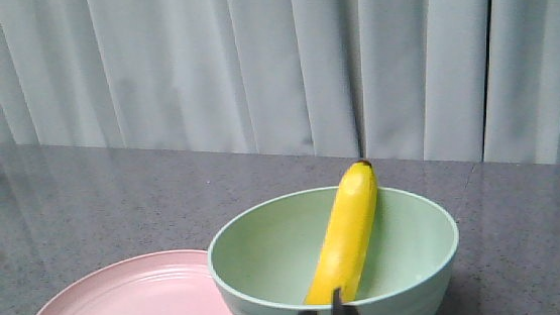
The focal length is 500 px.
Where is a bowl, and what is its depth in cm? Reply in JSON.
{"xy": [263, 254], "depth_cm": 46.5}
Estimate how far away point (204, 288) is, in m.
0.508
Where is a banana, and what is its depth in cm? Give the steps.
Pixel: (339, 268)
Edges: (327, 229), (368, 241)
Size in pixels = √((368 − 327)² + (241 − 229)²) = 43 px
Real size ≈ 3.8 cm
Depth = focal length × real size ÷ size in pixels = 500 × 3.8 ÷ 43 = 44.2 cm
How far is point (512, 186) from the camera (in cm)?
68.4
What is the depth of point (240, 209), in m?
0.706
